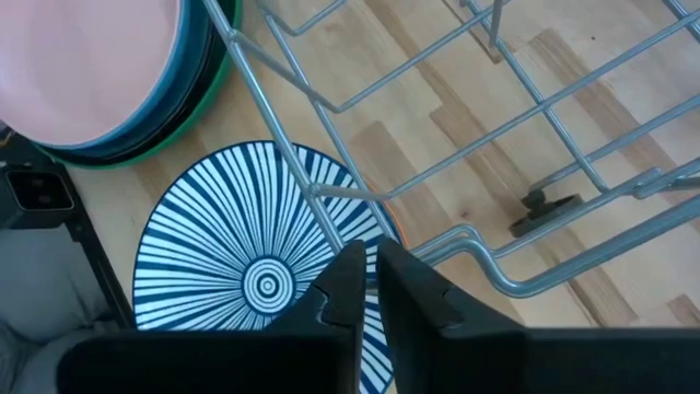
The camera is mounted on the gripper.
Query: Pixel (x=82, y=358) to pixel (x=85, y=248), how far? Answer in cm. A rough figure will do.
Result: 37 cm
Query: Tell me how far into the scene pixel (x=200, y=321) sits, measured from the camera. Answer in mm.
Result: 270 mm
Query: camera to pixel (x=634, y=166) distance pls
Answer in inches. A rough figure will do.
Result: 9 in
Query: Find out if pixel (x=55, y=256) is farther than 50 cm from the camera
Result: no
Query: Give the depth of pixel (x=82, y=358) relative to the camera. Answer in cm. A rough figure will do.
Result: 3 cm
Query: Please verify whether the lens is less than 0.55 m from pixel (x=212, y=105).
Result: yes
